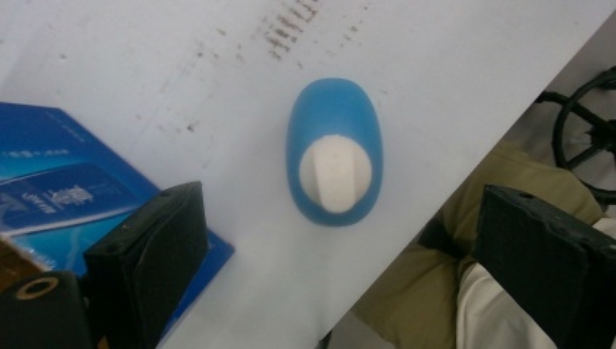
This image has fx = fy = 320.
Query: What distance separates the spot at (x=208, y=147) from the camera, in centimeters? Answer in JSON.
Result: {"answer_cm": 33.5}
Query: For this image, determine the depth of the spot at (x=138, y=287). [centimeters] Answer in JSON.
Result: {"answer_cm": 6.3}
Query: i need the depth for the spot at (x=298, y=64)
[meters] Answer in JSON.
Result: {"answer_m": 0.319}
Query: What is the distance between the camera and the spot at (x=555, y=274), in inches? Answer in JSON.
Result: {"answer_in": 2.7}
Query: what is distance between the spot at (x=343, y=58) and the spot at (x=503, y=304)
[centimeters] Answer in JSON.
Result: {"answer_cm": 37.6}
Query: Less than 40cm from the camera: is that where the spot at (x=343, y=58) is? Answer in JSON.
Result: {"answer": true}
